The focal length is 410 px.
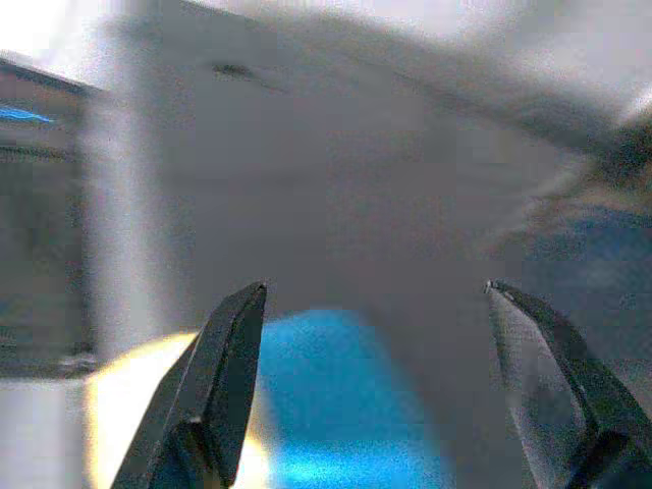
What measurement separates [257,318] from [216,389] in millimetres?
29

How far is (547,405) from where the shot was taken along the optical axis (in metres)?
0.078

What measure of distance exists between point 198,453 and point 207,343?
0.020 meters

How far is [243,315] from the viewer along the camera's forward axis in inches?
3.55

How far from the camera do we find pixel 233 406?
8.0cm

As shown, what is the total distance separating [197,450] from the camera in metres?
0.069

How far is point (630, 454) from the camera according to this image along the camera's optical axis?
0.065 meters

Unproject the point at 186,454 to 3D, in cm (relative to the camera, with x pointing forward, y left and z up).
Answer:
(6.7, 2.3, -3.5)

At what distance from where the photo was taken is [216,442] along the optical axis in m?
0.071

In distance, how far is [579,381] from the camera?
72 millimetres

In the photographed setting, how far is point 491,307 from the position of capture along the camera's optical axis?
0.353 feet

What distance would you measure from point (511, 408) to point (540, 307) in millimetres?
24

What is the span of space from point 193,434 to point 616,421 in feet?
0.223

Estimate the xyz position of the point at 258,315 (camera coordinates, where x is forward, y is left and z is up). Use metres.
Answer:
(0.101, 0.017, -0.019)

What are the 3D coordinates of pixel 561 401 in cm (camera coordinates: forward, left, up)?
(7.4, -4.2, -2.9)

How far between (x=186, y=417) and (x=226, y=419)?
1.2cm

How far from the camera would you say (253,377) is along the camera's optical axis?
96 millimetres
